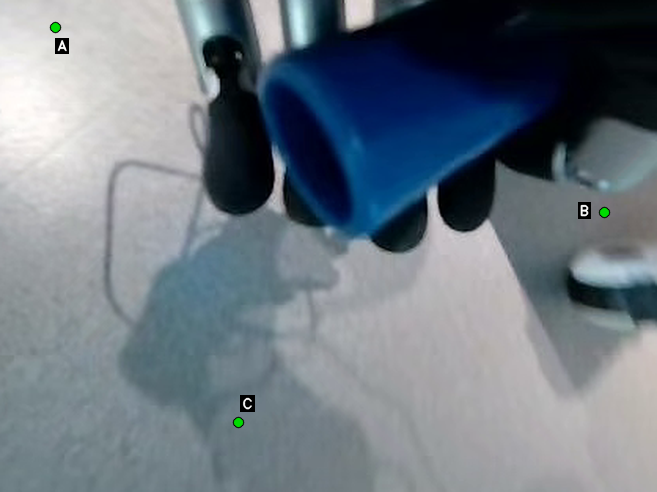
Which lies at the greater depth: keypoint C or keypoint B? Keypoint B.
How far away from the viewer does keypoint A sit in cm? 36.2cm.
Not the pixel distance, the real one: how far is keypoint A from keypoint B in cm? 55.4cm.
